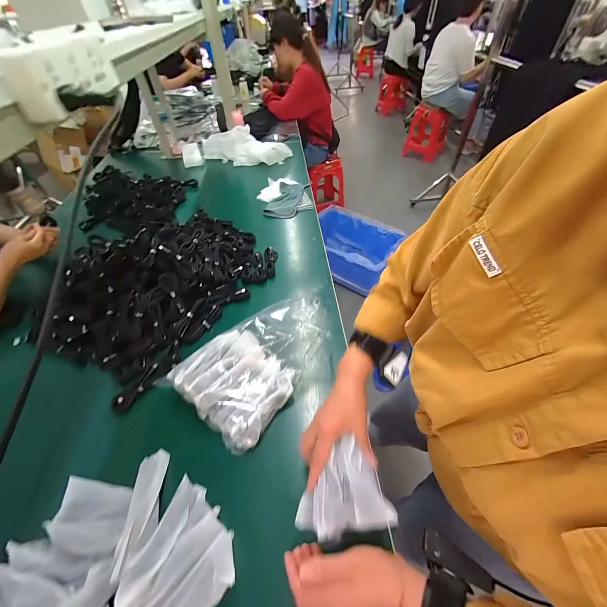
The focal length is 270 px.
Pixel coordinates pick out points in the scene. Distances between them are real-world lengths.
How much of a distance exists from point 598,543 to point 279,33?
7.174ft

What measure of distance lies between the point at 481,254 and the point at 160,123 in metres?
1.517

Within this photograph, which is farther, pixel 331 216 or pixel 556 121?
pixel 331 216

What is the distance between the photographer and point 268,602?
16.39 inches

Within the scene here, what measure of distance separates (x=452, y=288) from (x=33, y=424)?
2.540 feet

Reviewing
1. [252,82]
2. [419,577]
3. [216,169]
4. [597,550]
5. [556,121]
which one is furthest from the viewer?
[252,82]

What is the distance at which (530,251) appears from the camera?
6.98 inches

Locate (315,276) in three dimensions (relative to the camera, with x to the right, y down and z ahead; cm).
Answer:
(4.1, -8.8, 88.5)

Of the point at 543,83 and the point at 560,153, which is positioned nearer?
the point at 560,153

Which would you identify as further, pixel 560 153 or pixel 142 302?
pixel 142 302

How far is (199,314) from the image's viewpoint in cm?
64.6

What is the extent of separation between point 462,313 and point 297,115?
1811 mm

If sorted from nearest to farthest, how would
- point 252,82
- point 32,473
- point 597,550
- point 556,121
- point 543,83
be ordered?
point 597,550 → point 556,121 → point 32,473 → point 543,83 → point 252,82

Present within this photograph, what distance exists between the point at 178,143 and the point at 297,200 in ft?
2.588

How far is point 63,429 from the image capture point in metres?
0.554

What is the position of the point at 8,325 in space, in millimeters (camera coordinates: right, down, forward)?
(-730, 55, 661)

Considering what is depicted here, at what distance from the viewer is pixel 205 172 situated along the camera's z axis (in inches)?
48.65

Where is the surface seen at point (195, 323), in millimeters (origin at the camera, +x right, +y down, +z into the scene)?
(-257, 48, 634)

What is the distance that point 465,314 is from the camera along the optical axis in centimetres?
21.1

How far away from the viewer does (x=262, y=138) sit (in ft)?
5.086

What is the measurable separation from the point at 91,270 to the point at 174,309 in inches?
7.40

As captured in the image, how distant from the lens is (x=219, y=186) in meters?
1.240

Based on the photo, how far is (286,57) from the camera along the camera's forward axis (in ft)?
5.551
